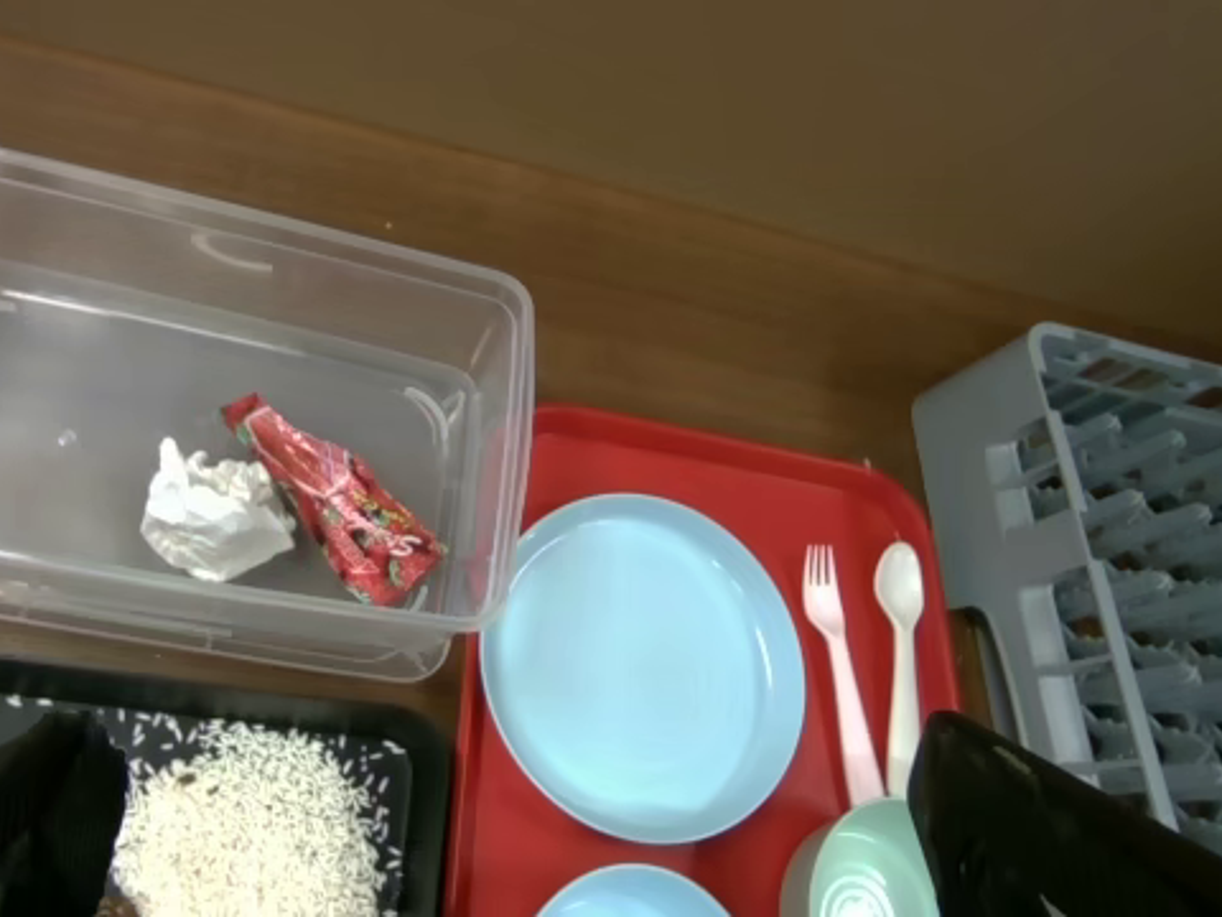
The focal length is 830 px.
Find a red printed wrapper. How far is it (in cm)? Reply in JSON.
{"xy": [383, 551], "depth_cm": 43.3}
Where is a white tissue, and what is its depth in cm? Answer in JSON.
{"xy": [220, 526], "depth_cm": 37.4}
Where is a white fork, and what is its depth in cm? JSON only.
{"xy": [826, 610], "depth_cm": 49.8}
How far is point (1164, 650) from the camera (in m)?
0.540
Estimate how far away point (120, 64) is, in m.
0.543
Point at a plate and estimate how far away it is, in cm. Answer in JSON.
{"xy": [645, 666], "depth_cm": 45.7}
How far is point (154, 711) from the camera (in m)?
0.382
